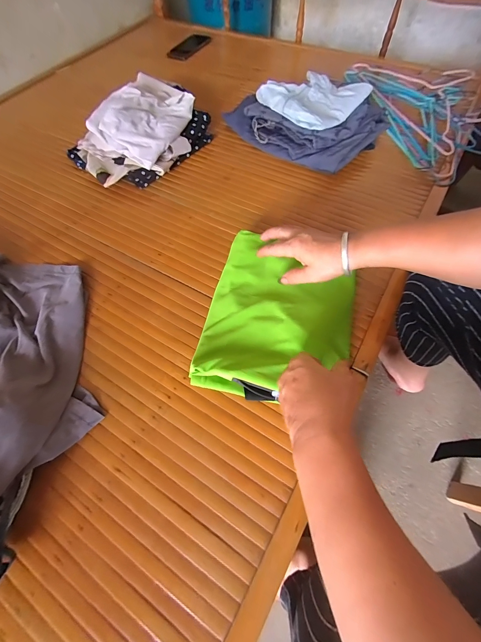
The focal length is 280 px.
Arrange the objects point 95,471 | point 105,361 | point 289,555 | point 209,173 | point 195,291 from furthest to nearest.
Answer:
1. point 209,173
2. point 195,291
3. point 105,361
4. point 95,471
5. point 289,555

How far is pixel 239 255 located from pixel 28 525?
0.428 m

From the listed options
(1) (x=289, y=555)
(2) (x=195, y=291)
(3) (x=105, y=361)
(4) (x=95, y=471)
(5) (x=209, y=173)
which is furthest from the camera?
(5) (x=209, y=173)

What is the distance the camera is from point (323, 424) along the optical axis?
8.63 inches

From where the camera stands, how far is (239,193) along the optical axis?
21.81 inches

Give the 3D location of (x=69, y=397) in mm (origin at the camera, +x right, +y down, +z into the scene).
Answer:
(-227, 102, 368)

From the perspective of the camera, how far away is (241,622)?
272 millimetres

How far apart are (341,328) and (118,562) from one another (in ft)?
1.243

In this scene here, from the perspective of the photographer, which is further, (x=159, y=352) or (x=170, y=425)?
(x=159, y=352)

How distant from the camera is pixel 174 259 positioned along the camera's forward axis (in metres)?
0.482

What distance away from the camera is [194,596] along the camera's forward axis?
285mm

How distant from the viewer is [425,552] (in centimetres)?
54.7

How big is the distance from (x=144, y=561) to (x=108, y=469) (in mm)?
105

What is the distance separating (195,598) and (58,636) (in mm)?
137

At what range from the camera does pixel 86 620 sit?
0.279 metres

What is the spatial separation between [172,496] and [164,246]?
38.6cm

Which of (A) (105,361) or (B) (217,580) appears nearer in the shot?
(B) (217,580)

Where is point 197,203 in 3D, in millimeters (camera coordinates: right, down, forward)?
(-86, -233, 549)

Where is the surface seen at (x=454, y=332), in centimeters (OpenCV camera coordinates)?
(28.8, 1.6, 37.3)

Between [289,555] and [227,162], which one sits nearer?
[289,555]

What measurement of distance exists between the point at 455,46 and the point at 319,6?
1.827ft

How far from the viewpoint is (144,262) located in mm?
485

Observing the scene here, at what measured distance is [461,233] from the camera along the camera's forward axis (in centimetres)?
28.6
